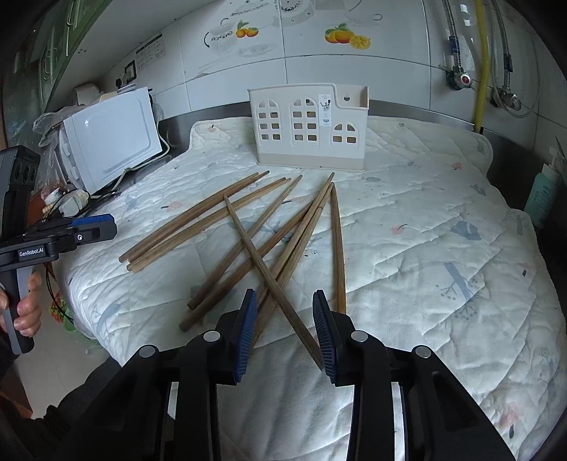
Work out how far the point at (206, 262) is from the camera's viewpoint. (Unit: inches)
Maybe 7.7 inches.
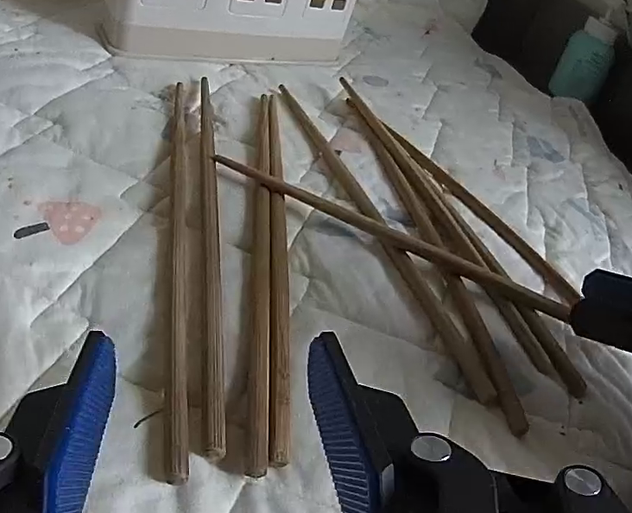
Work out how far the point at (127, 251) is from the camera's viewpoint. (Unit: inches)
Maybe 7.9 inches.
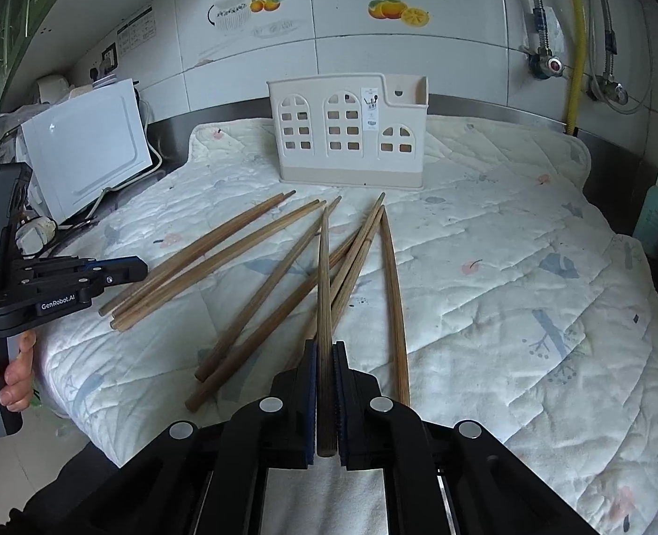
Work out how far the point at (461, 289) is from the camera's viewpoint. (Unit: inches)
Maybe 7.6 inches.
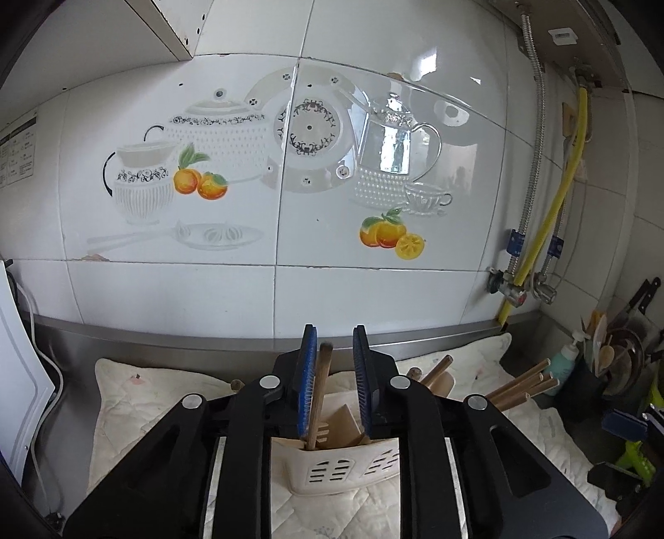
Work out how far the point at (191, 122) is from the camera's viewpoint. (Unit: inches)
Maybe 8.4 inches.
